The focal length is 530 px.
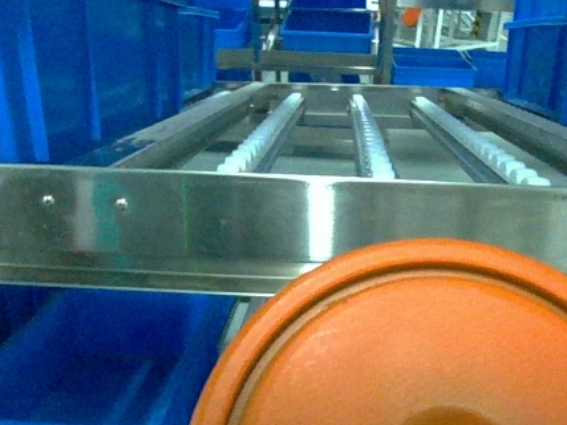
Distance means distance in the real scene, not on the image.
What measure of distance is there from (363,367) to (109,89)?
0.55 meters

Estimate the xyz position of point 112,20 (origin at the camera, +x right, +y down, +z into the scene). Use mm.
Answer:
(-175, -196, 575)

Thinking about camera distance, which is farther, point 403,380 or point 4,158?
point 4,158

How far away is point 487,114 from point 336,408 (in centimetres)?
92.6

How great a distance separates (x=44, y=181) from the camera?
39.7 centimetres

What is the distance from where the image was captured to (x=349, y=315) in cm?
8.7

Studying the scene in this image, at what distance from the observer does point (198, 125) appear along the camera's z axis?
664mm

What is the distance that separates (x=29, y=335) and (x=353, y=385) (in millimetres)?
976

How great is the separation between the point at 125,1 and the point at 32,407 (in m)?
0.71

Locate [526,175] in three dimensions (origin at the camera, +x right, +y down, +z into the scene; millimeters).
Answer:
(240, -36, 517)

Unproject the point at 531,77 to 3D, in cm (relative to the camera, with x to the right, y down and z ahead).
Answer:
(47.5, -25.8, 101.2)

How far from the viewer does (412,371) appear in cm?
8.3

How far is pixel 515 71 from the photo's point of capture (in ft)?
3.60

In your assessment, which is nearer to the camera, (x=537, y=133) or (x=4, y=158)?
(x=4, y=158)

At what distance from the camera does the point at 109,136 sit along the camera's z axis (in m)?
0.57

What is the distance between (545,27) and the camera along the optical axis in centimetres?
94.4

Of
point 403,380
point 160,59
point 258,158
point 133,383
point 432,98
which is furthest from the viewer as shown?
point 432,98

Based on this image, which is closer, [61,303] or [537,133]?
[537,133]

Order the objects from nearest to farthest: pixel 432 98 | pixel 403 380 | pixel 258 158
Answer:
pixel 403 380, pixel 258 158, pixel 432 98

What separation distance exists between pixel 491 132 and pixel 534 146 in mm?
202

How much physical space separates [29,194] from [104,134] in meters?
0.17

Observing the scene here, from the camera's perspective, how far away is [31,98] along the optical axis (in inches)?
17.02

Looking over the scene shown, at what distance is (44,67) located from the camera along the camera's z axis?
441mm
